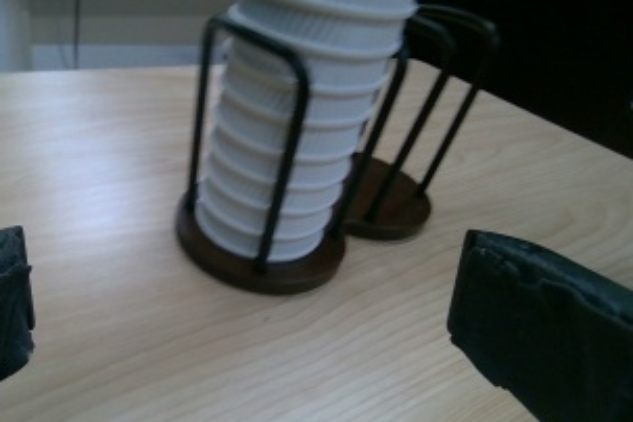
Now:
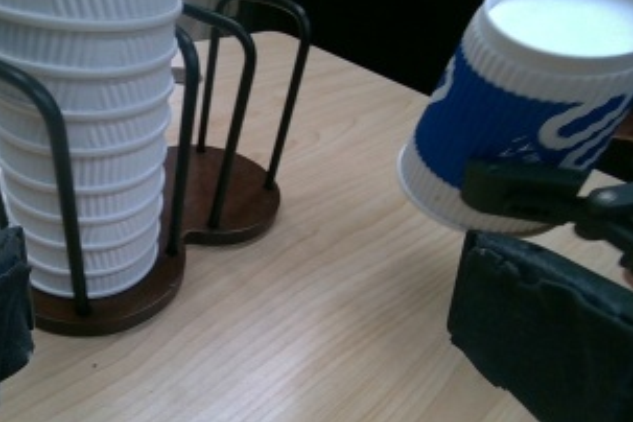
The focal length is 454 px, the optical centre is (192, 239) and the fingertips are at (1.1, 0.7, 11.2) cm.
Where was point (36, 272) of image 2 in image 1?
[225, 231]
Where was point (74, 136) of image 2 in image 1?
[310, 106]
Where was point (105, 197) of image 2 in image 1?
[311, 167]
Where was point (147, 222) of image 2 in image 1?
[329, 200]
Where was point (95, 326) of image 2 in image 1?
[267, 286]
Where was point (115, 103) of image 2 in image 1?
[347, 82]
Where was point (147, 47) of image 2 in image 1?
[383, 37]
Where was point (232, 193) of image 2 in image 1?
[392, 193]
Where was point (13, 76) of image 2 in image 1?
[273, 47]
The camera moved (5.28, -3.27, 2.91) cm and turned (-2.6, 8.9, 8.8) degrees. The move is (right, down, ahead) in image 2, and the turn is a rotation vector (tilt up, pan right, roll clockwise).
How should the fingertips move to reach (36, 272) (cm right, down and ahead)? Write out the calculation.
Match in image 1: (225, 231)
Lens distortion: small
Without the rotation = (225, 231) rotated by (2.6, -8.9, -8.8) degrees = (151, 211)
Shift in x = 151 - 36 = 115 px
Pixels from centre = 151 - 192 = -41 px
Depth = (focal length * move right - pixels from centre * move ahead) / shift = (454 * 5.28 - (-41) * 2.91) / 115 = (2397.12 - (-119.31)) / 115 = 2516.43 / 115 = 21.9 cm
Right of the camera = (x - centre x) * depth / focal length = (36 - 192) * 21.9 / 454 = -7.5 cm
Down from the camera = (y - centre y) * depth / focal length = (272 - 239) * 21.9 / 454 = 1.6 cm
From the fingertips = (right, down, depth) - fingertips = (-7.5, 1.6, 21.9) - (1.1, 0.7, 11.2) = (-8.6, 0.9, 10.7) cm
Between the fingers? no
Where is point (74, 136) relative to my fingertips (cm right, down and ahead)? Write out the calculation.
Match in image 1: (310, 106)
Lens distortion: small
Without the rotation = (310, 106) rotated by (2.6, -8.9, -8.8) degrees = (216, 76)
Shift in x = 216 - 74 = 142 px
Pixels from centre = 216 - 192 = 24 px
Depth = (focal length * move right - pixels from centre * move ahead) / shift = (454 * 5.28 - 24 * 2.91) / 142 = (2397.12 - 69.84) / 142 = 2327.28 / 142 = 16.4 cm
Right of the camera = (x - centre x) * depth / focal length = (74 - 192) * 16.4 / 454 = -4.3 cm
Down from the camera = (y - centre y) * depth / focal length = (136 - 239) * 16.4 / 454 = -3.7 cm
From the fingertips = (right, down, depth) - fingertips = (-4.3, -3.7, 16.4) - (1.1, 0.7, 11.2) = (-5.4, -4.4, 5.2) cm
Between the fingers? no
